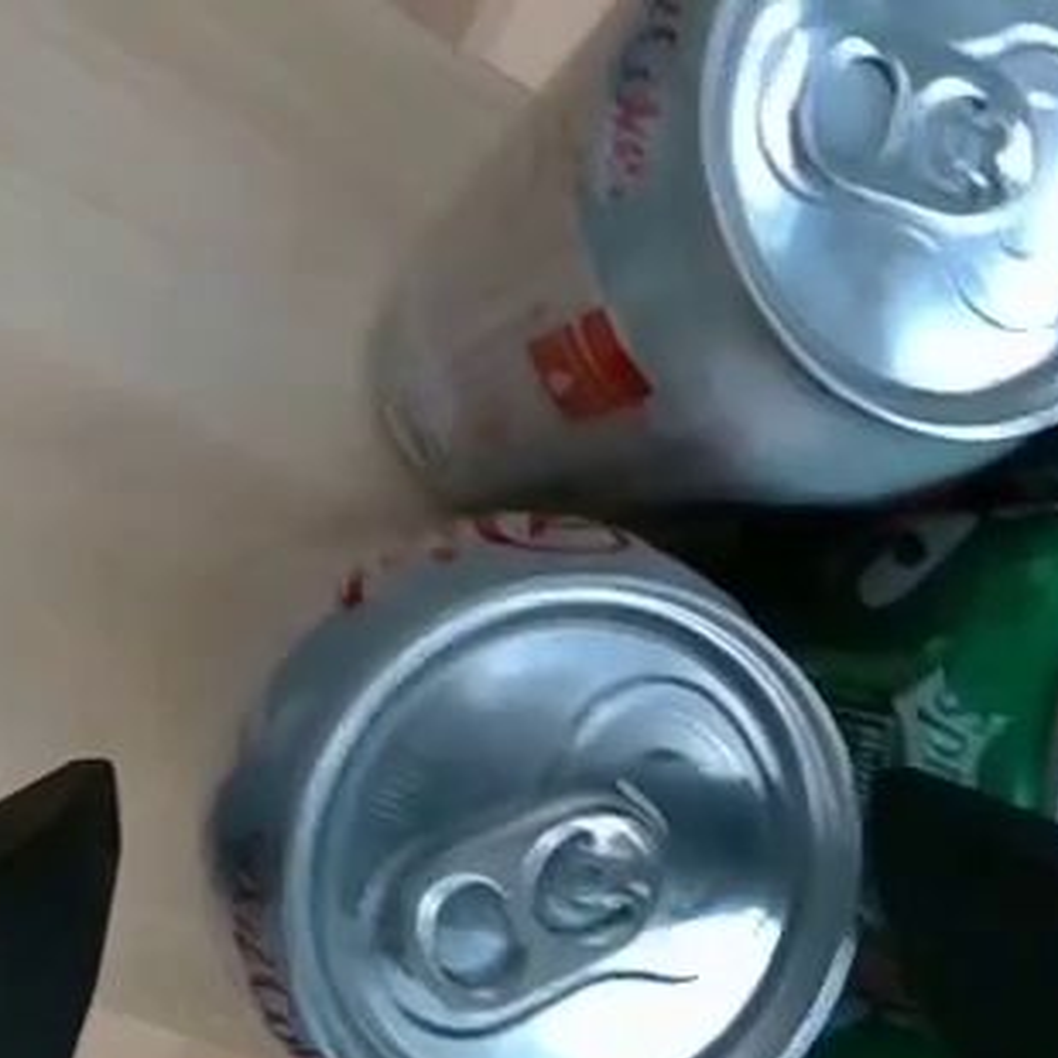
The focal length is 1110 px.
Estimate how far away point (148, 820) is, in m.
0.210
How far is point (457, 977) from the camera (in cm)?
9.6
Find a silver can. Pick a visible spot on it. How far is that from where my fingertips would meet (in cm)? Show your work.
Where the fingertips would meet: pixel (526, 806), depth: about 10.9 cm
Silver can: pixel (539, 823), depth: about 9.7 cm
Ahead = object depth - fingertip depth = 9.7 - 10.9 = -1.2 cm
Right of the fingertips: about 0.0 cm
Down from the fingertips: about 0.0 cm
Total distance = sqrt(ahead^2 + right^2 + down^2) = sqrt((-1.2)^2 + 0.0^2 + 0.0^2) = 1.2 cm
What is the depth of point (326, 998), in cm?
9.4
